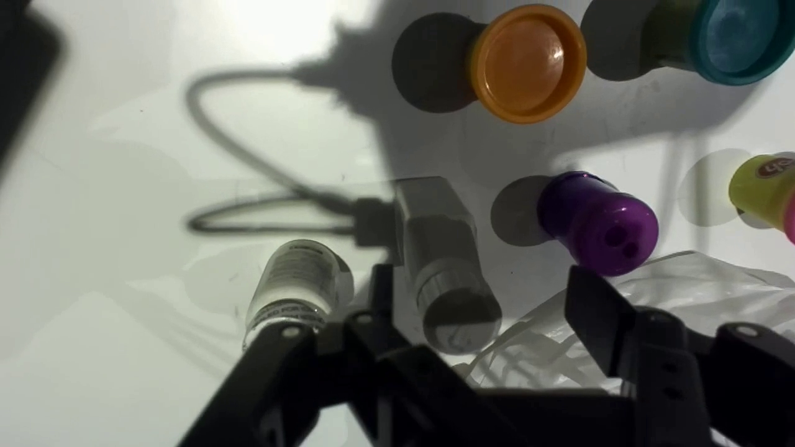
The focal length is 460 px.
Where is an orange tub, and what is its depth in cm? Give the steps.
Pixel: (528, 64)
Edges: (489, 24), (568, 103)
Apparent size = sqrt((568 - 489)^2 + (103 - 24)^2) = 112 px
Actual size: about 5.1 cm
Distance from the camera = focal length * actual size / apparent size = 460 * 5.1 / 112 = 20.9 cm
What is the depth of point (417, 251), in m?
0.201
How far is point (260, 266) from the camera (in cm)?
28.9
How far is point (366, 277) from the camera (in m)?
0.298
